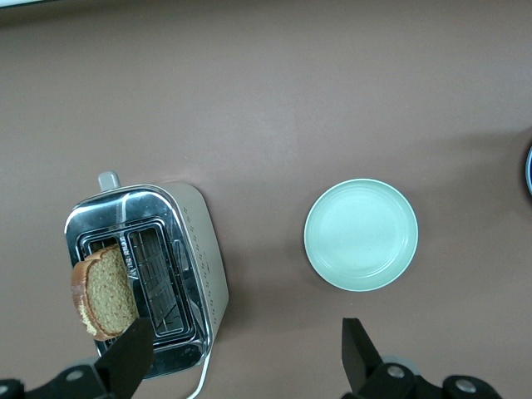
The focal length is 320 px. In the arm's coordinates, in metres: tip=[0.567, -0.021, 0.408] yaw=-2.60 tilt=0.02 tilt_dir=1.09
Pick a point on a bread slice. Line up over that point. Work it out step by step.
Bread slice: at (102, 294)
Where the gripper would land: (267, 214)
Offset right in the picture ≈ -0.192 m
Offset up in the picture ≈ -0.064 m
Picture right, in the arm's axes = (cos(yaw), sin(yaw)) = (cos(-2.60), sin(-2.60)) = (-0.857, -0.516)
Picture up, in the arm's axes = (-sin(yaw), cos(yaw)) = (0.516, -0.857)
Move = offset right × picture right + offset up × picture up = -0.192 × (-0.857, -0.516) + (-0.064) × (0.516, -0.857) = (0.132, 0.154) m
Goal = tip + move = (0.567, -0.021) + (0.132, 0.154) = (0.699, 0.133) m
Distance to move = √(0.132² + 0.154²) = 0.203 m
Already lined up (within 0.02 m)? 0.203 ≥ 0.02, so no
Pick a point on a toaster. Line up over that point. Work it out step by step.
Toaster: at (160, 224)
Where the gripper would land: (267, 214)
Offset right in the picture ≈ -0.129 m
Offset up in the picture ≈ 0.014 m (as if seen from straight overhead; perspective puts the point's pixel below the landing spot)
Picture right, in the arm's axes = (cos(yaw), sin(yaw)) = (cos(-2.60), sin(-2.60)) = (-0.857, -0.516)
Picture up, in the arm's axes = (-sin(yaw), cos(yaw)) = (0.516, -0.857)
Move = offset right × picture right + offset up × picture up = -0.129 × (-0.857, -0.516) + 0.014 × (0.516, -0.857) = (0.118, 0.055) m
Goal = tip + move = (0.567, -0.021) + (0.118, 0.055) = (0.685, 0.034) m
Distance to move = √(0.118² + 0.055²) = 0.130 m
Already lined up (within 0.02 m)? 0.130 ≥ 0.02, so no
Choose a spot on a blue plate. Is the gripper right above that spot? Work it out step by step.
Blue plate: at (361, 226)
Where the gripper would land: (267, 214)
Offset right in the picture ≈ 0.166 m
Offset up in the picture ≈ -0.023 m
Picture right, in the arm's axes = (cos(yaw), sin(yaw)) = (cos(-2.60), sin(-2.60)) = (-0.857, -0.516)
Picture up, in the arm's axes = (-sin(yaw), cos(yaw)) = (0.516, -0.857)
Move = offset right × picture right + offset up × picture up = 0.166 × (-0.857, -0.516) + (-0.023) × (0.516, -0.857) = (-0.154, -0.066) m
Goal = tip + move = (0.567, -0.021) + (-0.154, -0.066) = (0.413, -0.087) m
Distance to move = √((-0.154)² + (-0.066)²) = 0.168 m
Lined up (within 0.02 m)? 0.168 ≥ 0.02, so no
